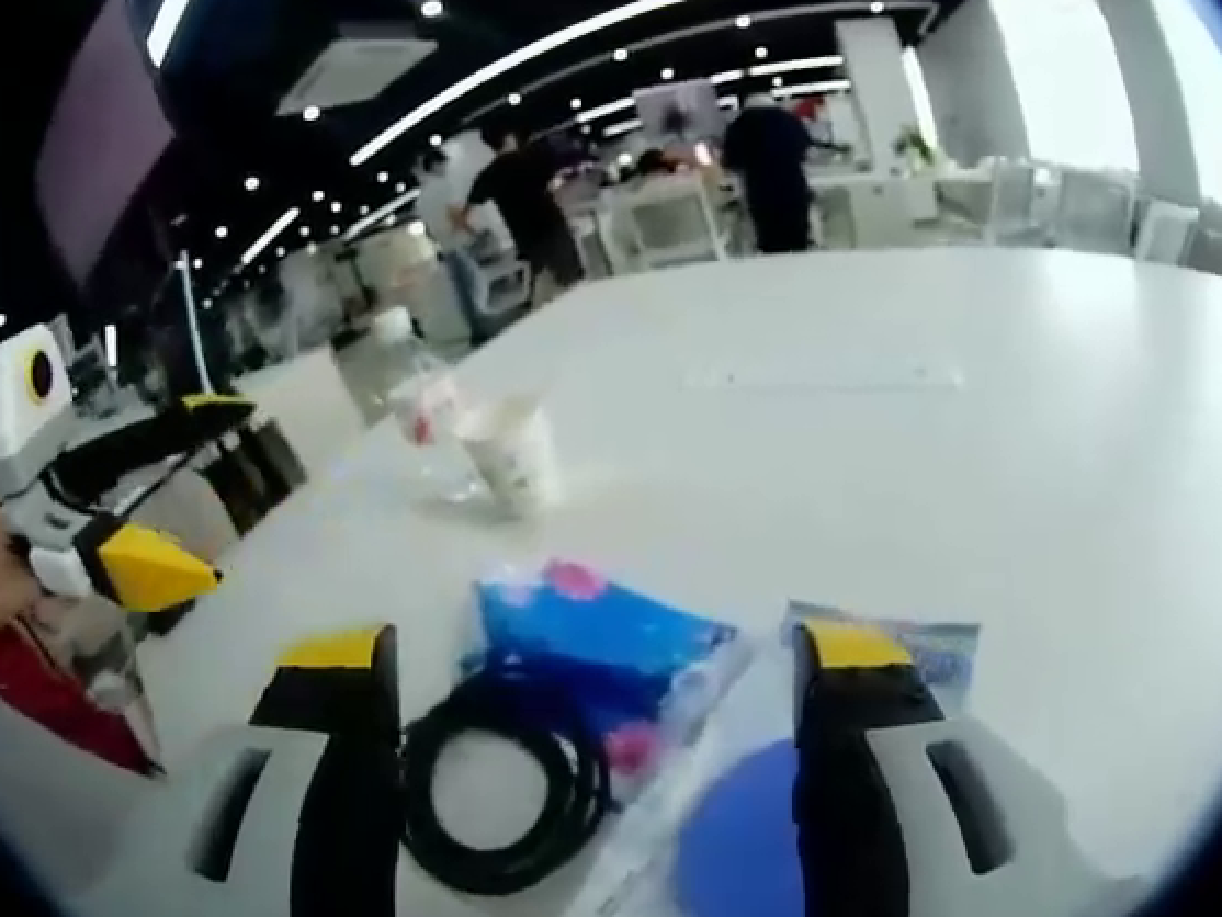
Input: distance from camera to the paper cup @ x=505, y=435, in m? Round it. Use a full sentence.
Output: The estimated depth of the paper cup @ x=505, y=435 from the camera is 0.32 m.
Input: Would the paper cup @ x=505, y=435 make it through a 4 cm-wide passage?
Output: No.
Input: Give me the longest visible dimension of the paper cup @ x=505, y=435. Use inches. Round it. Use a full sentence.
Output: Physically, the paper cup @ x=505, y=435 is about 4 in in length.
